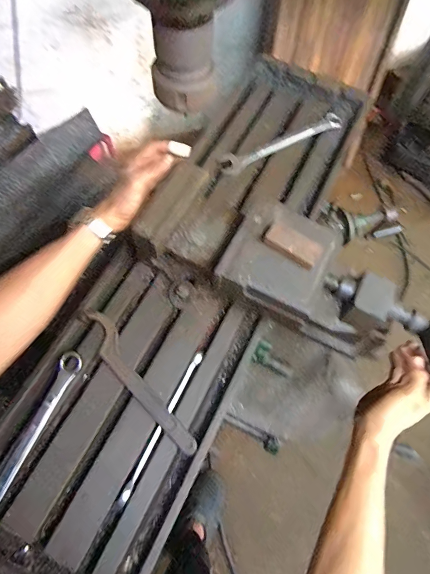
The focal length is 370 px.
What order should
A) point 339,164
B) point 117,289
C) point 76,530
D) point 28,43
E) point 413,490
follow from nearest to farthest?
1. point 76,530
2. point 117,289
3. point 28,43
4. point 413,490
5. point 339,164

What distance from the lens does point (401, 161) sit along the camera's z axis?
1.76 metres

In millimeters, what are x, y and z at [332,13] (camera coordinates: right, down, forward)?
(417, -974, 1311)

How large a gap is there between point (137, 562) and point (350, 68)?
1686 millimetres

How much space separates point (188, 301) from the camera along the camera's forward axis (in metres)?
0.57

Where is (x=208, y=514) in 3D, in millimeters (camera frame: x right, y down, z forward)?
(-21, 763, 1239)

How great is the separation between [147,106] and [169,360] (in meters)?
1.44

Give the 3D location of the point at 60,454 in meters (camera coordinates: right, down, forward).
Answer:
(-0.203, 0.219, 0.483)

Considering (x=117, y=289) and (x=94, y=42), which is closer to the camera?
(x=117, y=289)

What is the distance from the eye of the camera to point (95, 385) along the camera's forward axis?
1.696ft

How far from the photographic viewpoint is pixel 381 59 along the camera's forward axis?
145.1 cm

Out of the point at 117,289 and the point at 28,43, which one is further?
the point at 28,43

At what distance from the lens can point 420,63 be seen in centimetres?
166.1

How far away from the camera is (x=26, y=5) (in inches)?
46.08

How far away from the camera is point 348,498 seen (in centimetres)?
40.9

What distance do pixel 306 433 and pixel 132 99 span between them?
5.050ft

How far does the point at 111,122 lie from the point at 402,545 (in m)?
2.16

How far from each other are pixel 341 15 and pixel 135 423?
1.53 metres

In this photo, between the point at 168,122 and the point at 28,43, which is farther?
the point at 168,122

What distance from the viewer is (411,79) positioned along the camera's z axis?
169.5 centimetres

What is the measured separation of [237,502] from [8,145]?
4.478ft

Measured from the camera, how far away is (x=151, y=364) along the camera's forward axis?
1.749ft

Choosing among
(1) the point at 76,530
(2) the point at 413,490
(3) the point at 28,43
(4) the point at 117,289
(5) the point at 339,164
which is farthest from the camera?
(5) the point at 339,164
